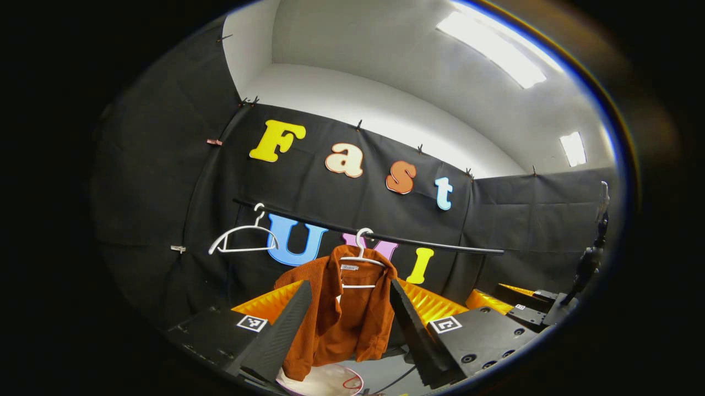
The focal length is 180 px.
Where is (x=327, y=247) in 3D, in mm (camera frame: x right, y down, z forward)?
(-129, 289, 913)

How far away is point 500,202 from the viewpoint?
2.663 feet

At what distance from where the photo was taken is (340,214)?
3.170 feet

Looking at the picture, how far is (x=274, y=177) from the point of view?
90.9 cm

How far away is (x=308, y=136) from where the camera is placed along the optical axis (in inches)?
39.83

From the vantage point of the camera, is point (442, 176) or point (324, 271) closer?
point (324, 271)

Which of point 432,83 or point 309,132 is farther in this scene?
point 432,83

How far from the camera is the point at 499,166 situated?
1807 millimetres

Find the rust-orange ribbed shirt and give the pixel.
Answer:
(342, 313)

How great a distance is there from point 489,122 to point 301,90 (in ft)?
8.031

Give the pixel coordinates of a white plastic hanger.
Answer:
(361, 258)

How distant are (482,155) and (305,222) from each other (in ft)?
7.654

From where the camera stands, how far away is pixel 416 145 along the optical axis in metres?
1.251

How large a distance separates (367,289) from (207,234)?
93.5 cm

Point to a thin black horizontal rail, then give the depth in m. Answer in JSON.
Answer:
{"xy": [429, 244], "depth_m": 0.409}

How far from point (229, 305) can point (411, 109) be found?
269.2 centimetres

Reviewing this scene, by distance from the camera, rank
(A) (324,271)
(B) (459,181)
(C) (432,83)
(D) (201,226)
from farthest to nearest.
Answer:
1. (C) (432,83)
2. (B) (459,181)
3. (D) (201,226)
4. (A) (324,271)

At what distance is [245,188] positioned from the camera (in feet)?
2.828

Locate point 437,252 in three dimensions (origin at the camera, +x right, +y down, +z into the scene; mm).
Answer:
(564, 387, 1025)

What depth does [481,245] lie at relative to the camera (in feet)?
2.823
